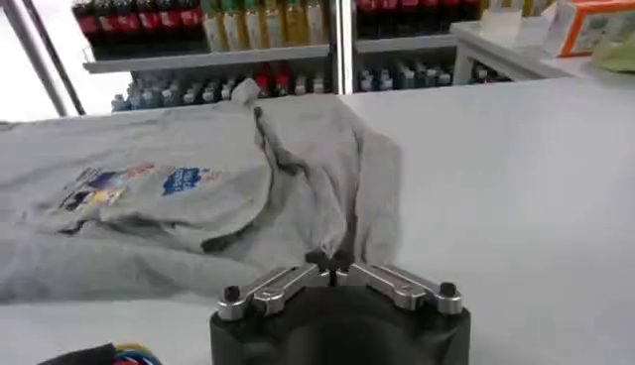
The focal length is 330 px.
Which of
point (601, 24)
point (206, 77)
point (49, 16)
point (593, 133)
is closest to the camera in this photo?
point (593, 133)

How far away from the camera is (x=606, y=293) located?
197 millimetres

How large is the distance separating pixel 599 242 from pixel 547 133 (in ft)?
0.598

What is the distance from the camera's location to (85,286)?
224 millimetres

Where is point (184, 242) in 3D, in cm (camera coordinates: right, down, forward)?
(-10.2, 4.0, 24.3)

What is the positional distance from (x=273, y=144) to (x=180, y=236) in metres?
0.143

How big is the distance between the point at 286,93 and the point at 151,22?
512mm

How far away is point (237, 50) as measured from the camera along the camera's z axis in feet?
3.834

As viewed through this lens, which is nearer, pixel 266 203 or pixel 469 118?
pixel 266 203

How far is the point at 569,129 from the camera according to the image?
14.75 inches

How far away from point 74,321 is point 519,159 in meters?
0.392

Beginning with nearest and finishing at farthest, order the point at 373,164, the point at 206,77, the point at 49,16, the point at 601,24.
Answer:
the point at 373,164 → the point at 601,24 → the point at 206,77 → the point at 49,16

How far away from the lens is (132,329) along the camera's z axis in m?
0.200

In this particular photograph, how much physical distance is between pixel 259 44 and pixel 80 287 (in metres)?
1.097

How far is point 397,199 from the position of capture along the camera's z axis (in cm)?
28.3

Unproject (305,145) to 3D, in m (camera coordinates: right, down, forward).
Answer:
(-0.018, -0.048, 0.360)

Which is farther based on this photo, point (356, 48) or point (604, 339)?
point (356, 48)

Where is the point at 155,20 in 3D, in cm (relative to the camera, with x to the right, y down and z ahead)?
(-56.7, -57.5, 111.1)

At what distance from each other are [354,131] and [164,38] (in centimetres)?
108.8

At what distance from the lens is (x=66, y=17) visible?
1.667 m

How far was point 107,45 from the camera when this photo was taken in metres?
1.169

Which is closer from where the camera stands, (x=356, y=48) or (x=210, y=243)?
(x=210, y=243)

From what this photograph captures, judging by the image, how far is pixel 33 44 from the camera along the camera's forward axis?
5.585ft
